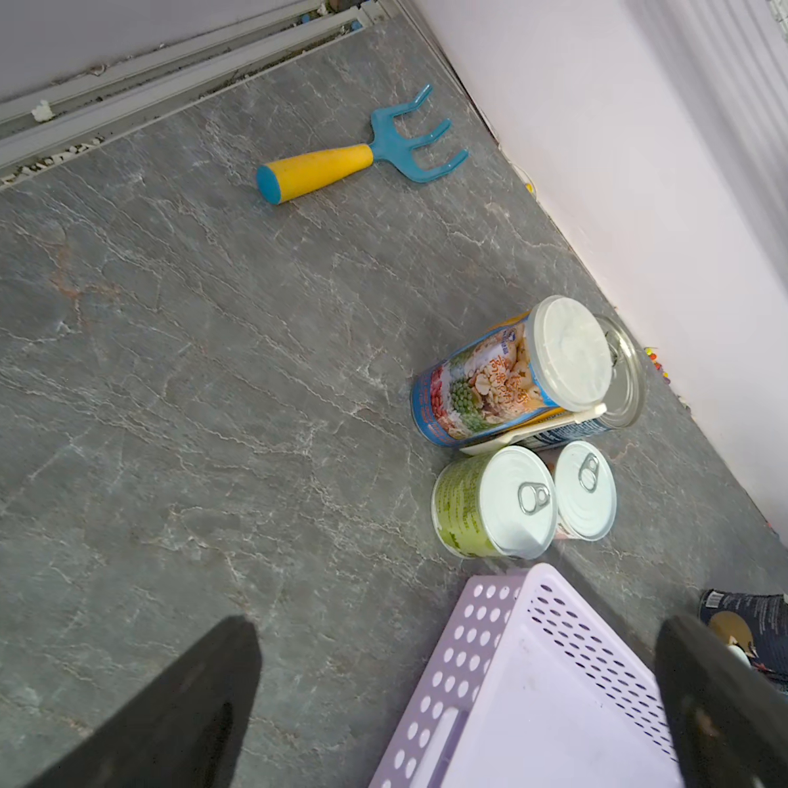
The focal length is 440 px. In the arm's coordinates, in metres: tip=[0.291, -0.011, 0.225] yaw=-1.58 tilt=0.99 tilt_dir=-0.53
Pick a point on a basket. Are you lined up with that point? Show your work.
Basket: at (469, 634)
Where the gripper would land if it went straight down: (227, 589)
Gap right in the picture: about 0.147 m
Gap up in the picture: about -0.032 m
Picture right, in the arm's axes = (cos(yaw), sin(yaw)) = (cos(-1.58), sin(-1.58)) = (-0.009, -1.000)
Picture up, in the arm's axes = (-sin(yaw), cos(yaw)) = (1.000, -0.009)
Move = gap right * picture right + gap up * picture up = 0.147 * (-0.009, -1.000) + (-0.032) * (1.000, -0.009) = (-0.033, -0.147) m
New position = tip + move = (0.291, -0.011) + (-0.033, -0.147) = (0.258, -0.158) m
Length of the move = sqrt((-0.033)^2 + (-0.147)^2) = 0.151 m
Lined up (within 0.02 m)? 0.151 >= 0.02, so no
